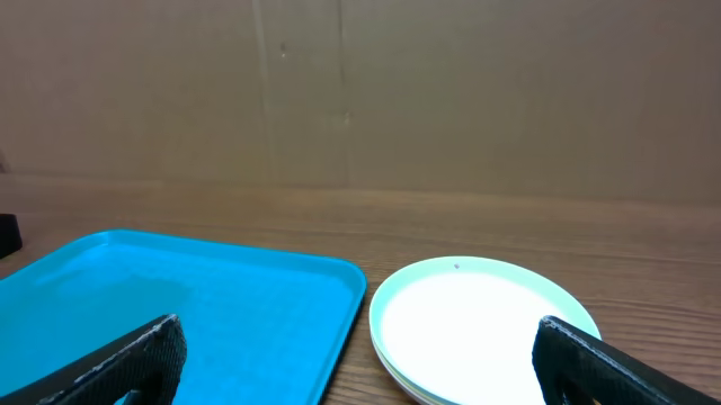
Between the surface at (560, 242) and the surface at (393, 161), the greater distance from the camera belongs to the surface at (393, 161).
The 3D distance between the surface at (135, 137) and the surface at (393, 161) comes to 51 centimeters.
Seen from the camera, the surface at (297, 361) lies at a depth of 31 centimeters.
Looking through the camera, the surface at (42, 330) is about 36 centimeters away.
